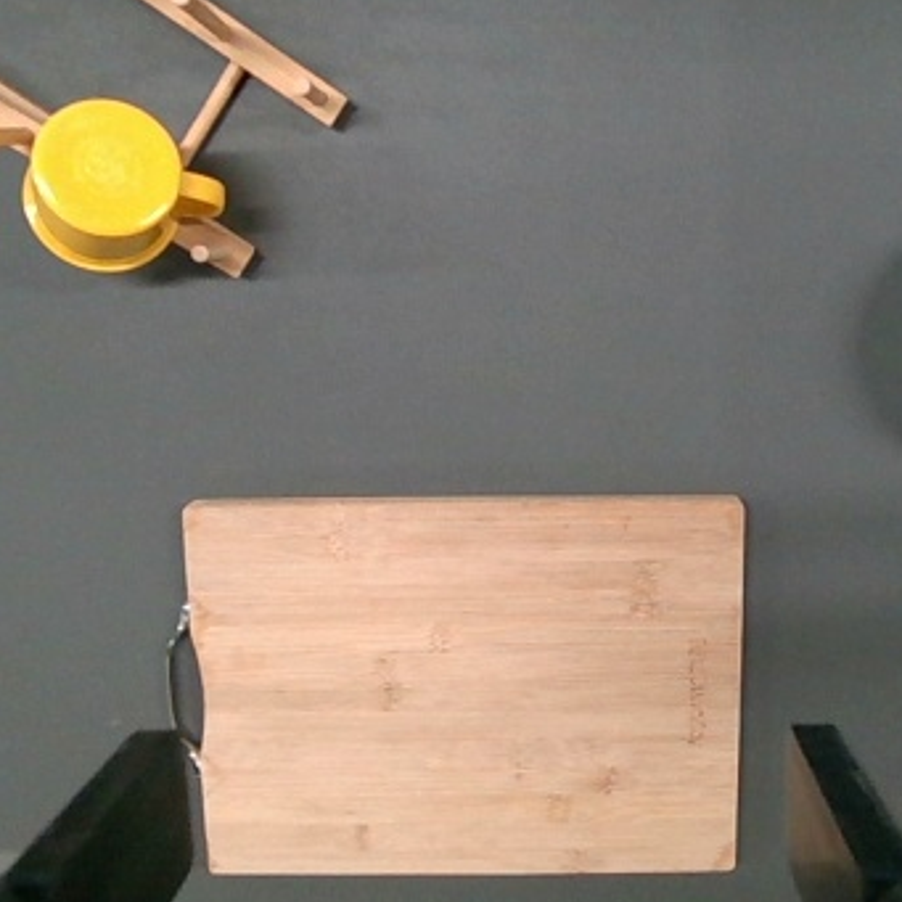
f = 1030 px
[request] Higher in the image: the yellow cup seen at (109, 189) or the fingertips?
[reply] the yellow cup seen at (109, 189)
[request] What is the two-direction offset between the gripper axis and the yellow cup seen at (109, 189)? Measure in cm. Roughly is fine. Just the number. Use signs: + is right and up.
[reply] (-20, 14)
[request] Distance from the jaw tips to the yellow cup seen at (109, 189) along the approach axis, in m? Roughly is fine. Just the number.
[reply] 0.33
